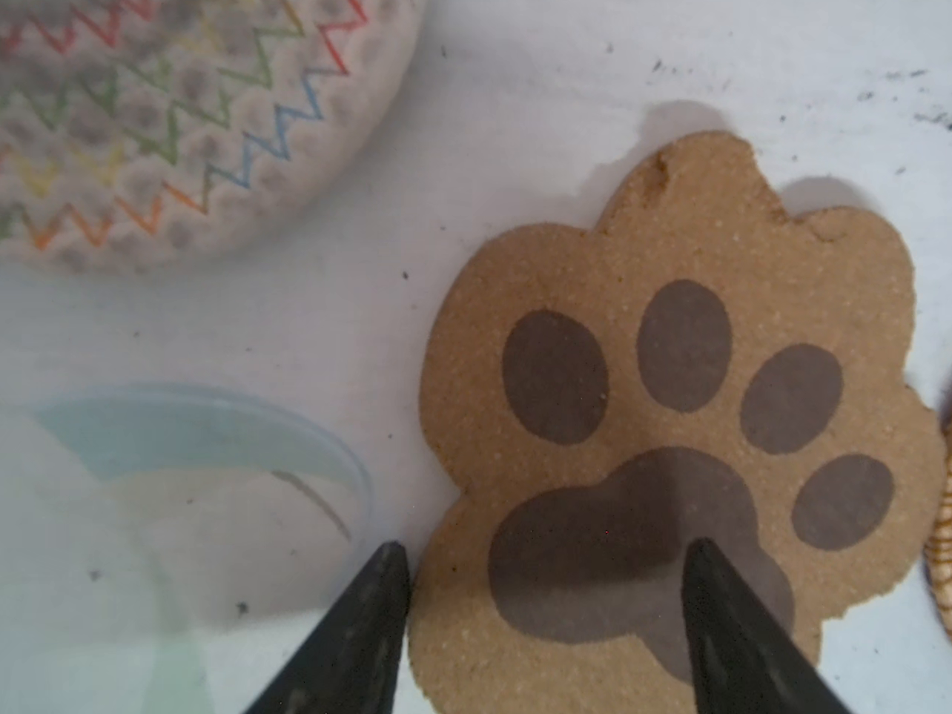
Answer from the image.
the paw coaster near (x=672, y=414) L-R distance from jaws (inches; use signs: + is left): -1
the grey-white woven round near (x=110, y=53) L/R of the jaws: left
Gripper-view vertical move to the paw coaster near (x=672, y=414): up
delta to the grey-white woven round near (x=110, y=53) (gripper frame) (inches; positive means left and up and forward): (3, 3, 1)
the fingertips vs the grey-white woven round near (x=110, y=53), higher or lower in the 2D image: lower
